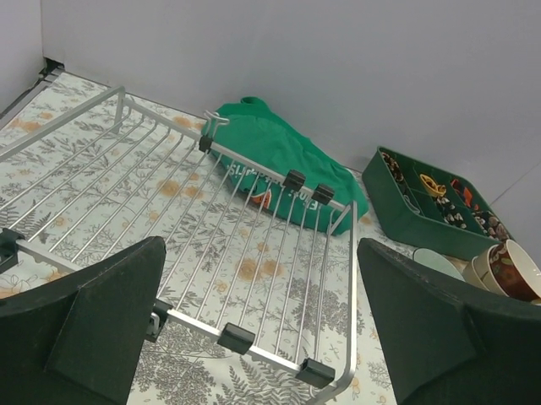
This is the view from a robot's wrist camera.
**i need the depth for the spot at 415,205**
0.680 m

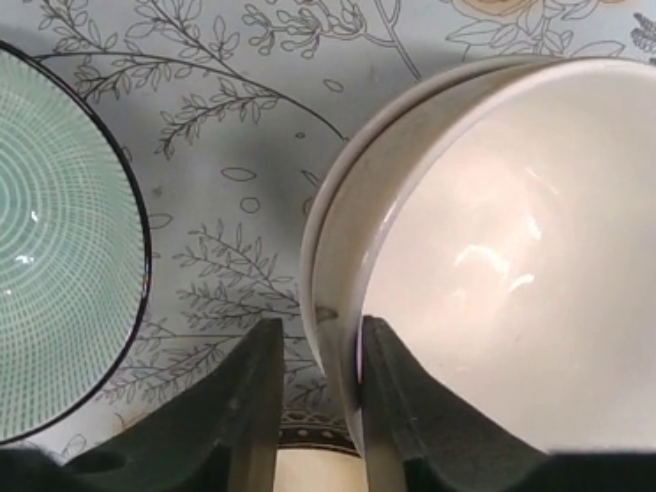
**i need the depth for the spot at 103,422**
0.251 m

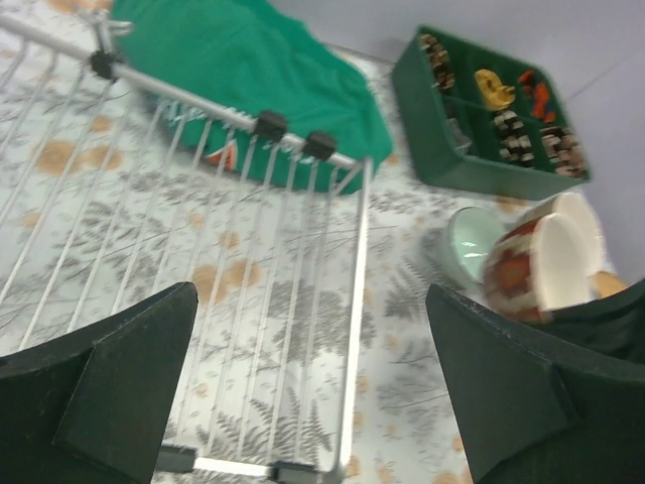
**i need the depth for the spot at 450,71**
0.629 m

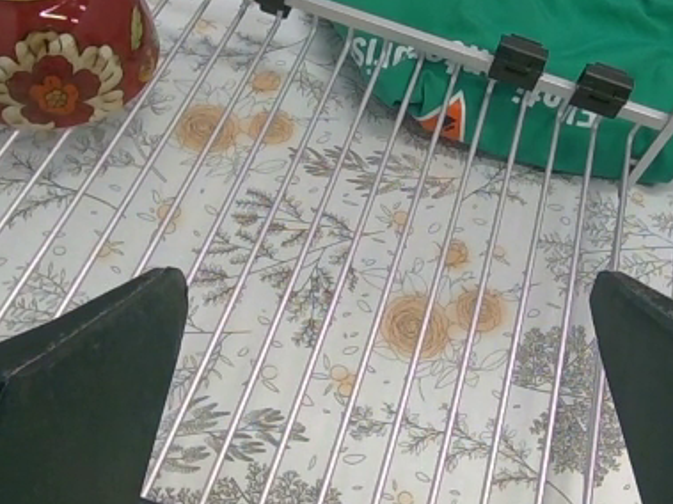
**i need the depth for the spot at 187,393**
0.361 m

